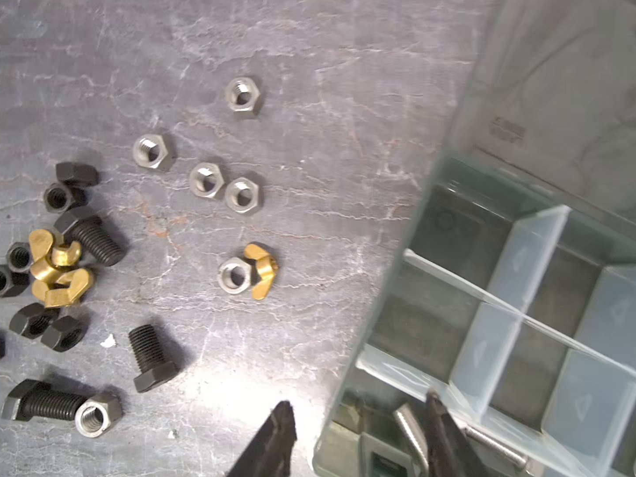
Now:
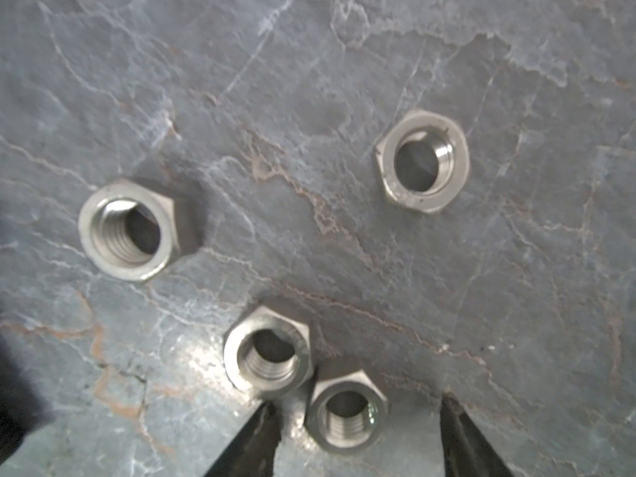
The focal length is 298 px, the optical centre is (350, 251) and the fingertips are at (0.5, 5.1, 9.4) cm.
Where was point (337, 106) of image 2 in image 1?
[213, 92]
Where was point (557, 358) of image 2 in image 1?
[333, 156]
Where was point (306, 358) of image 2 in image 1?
[221, 181]
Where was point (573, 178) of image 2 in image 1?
[310, 85]
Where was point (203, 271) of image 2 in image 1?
[179, 167]
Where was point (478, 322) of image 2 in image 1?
[293, 152]
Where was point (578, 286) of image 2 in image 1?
[329, 124]
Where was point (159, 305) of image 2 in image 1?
[166, 185]
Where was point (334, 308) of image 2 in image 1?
[232, 165]
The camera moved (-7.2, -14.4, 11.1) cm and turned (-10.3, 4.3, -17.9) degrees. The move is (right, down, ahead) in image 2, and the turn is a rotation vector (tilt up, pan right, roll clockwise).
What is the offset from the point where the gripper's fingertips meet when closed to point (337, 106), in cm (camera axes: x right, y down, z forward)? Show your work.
In image 1: (213, 92)
Lens distortion: small, but non-square pixels can throw off triangulation
Estimated depth ≈ 8.5 cm
Right of the camera ≈ -0.4 cm
Down from the camera ≈ -3.9 cm
From the fingertips = (right, down, depth) - fingertips = (-0.4, -3.9, 8.5) - (0.5, 5.1, 9.4) = (-0.9, -9.0, -0.9) cm
Between the fingers? no
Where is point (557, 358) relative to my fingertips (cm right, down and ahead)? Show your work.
In image 1: (333, 156)
Lens distortion: small, but non-square pixels can throw off triangulation
Estimated depth ≈ 10.0 cm
Right of the camera ≈ 6.9 cm
Down from the camera ≈ 3.3 cm
From the fingertips = (right, down, depth) - fingertips = (6.9, 3.3, 10.0) - (0.5, 5.1, 9.4) = (6.4, -1.8, 0.6) cm
Between the fingers? no
